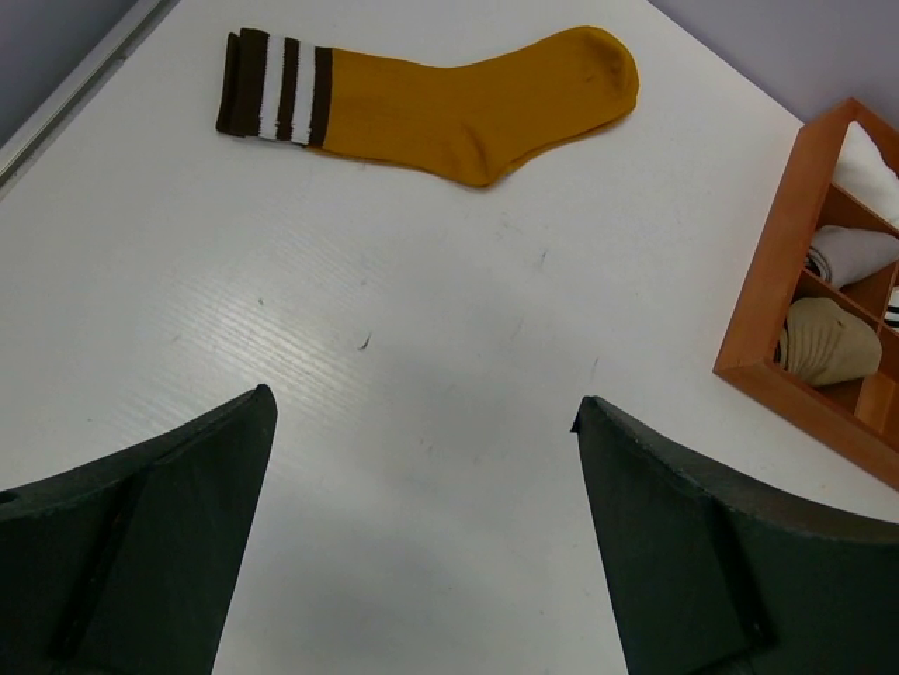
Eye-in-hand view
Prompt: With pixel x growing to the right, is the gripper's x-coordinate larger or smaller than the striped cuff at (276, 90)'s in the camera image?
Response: Larger.

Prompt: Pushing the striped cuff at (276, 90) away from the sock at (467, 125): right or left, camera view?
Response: Left.

